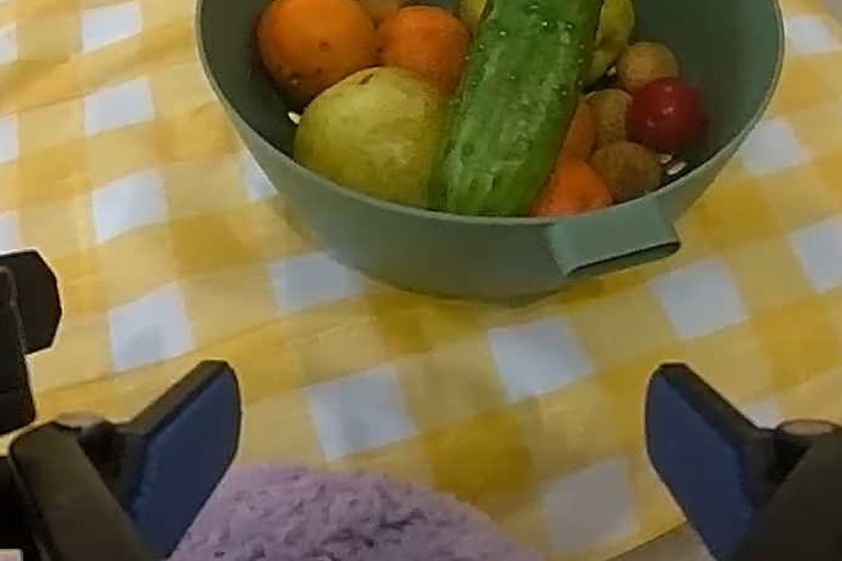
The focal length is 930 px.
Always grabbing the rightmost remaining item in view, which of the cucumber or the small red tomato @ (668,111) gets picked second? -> the cucumber
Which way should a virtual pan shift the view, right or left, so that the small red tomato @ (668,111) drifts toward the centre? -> right
